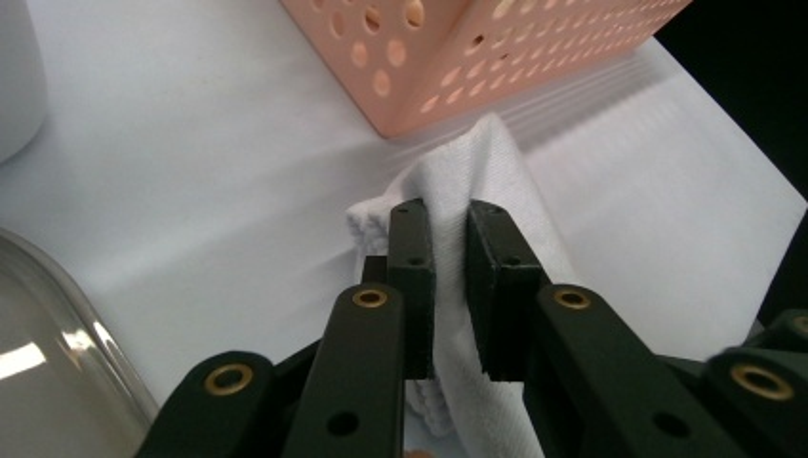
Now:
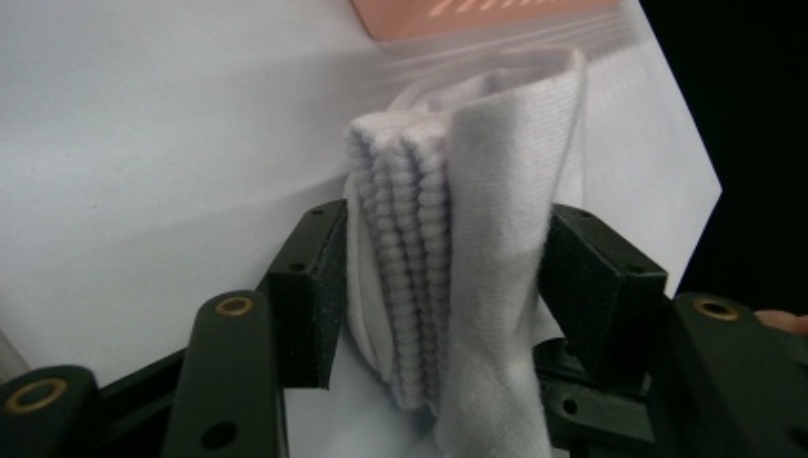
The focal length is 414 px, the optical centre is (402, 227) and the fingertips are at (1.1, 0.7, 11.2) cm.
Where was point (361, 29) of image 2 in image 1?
[373, 131]
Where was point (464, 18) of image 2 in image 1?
[457, 105]
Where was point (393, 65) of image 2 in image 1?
[402, 154]
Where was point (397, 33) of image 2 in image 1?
[399, 129]
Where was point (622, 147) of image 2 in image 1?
[656, 181]
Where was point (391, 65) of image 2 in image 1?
[400, 154]
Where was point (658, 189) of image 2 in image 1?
[711, 214]
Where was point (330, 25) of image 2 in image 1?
[349, 133]
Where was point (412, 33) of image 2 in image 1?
[414, 126]
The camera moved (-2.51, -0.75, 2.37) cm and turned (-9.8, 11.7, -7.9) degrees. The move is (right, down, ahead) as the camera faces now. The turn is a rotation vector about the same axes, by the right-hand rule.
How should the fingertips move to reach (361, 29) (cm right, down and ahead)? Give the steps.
Same point in image 1: (373, 131)
Lens distortion: small
Corrected for the turn = (373, 131) rotated by (9.8, -11.7, 7.9) degrees = (302, 38)
Parallax in x = 302 - 361 = -59 px
Pixels from centre = 302 - 402 = -100 px
Depth = (focal length · move right - pixels from centre · move ahead) / parallax = (414 · (-2.51) - (-100) · 2.37) / (-59) = (-1039.14 - (-237)) / (-59) = -802.14 / (-59) = 13.6 cm
Right of the camera = (x - centre x) · depth / focal length = (361 - 402) · 13.6 / 414 = -1.3 cm
Down from the camera = (y - centre y) · depth / focal length = (29 - 227) · 13.6 / 414 = -6.5 cm
From the fingertips = (right, down, depth) - fingertips = (-1.3, -6.5, 13.6) - (1.1, 0.7, 11.2) = (-2.4, -7.2, 2.4) cm
Would closing now pinch that exact spot? no
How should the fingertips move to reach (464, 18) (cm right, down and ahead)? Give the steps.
Same point in image 1: (457, 105)
Lens distortion: small
Corrected for the turn = (457, 105) rotated by (9.8, -11.7, 7.9) degrees = (395, 28)
Parallax in x = 395 - 464 = -69 px
Pixels from centre = 395 - 402 = -7 px
Depth = (focal length · move right - pixels from centre · move ahead) / parallax = (414 · (-2.51) - (-7) · 2.37) / (-69) = (-1039.14 - (-16.59)) / (-69) = -1022.55 / (-69) = 14.8 cm
Right of the camera = (x - centre x) · depth / focal length = (464 - 402) · 14.8 / 414 = 2.2 cm
Down from the camera = (y - centre y) · depth / focal length = (18 - 227) · 14.8 / 414 = -7.5 cm
From the fingertips = (right, down, depth) - fingertips = (2.2, -7.5, 14.8) - (1.1, 0.7, 11.2) = (1.1, -8.2, 3.6) cm
Would closing now pinch that exact spot? no
